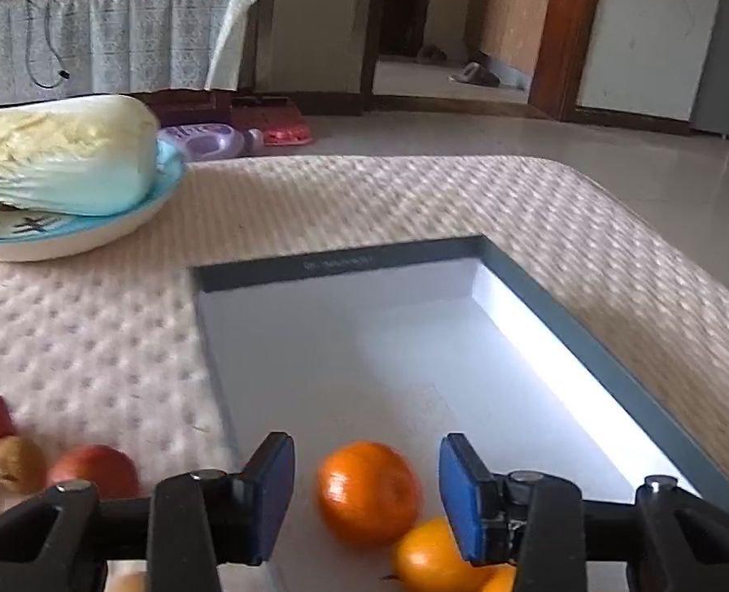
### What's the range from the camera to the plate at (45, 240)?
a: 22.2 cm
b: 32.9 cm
b: 32.9 cm

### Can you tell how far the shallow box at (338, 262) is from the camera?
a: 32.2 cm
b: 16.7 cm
a: 32.2 cm

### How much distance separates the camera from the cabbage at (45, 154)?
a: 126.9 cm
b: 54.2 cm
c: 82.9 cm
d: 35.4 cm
d: 35.4 cm

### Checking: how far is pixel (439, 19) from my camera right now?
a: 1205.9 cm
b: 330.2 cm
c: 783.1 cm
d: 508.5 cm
b: 330.2 cm

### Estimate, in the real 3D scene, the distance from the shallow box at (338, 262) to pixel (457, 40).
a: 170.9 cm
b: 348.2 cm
b: 348.2 cm

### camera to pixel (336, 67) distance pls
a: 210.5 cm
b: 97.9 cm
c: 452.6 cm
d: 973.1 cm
a: 210.5 cm

